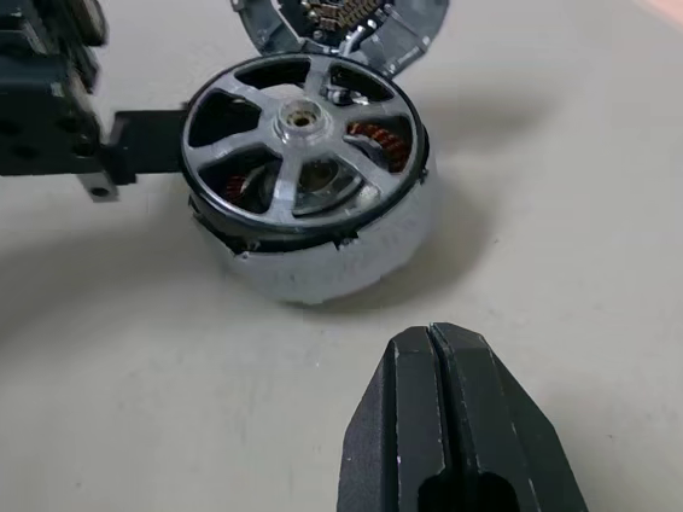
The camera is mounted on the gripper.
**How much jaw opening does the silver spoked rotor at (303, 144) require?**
8.1 centimetres.

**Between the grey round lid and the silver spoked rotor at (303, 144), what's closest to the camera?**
The silver spoked rotor.

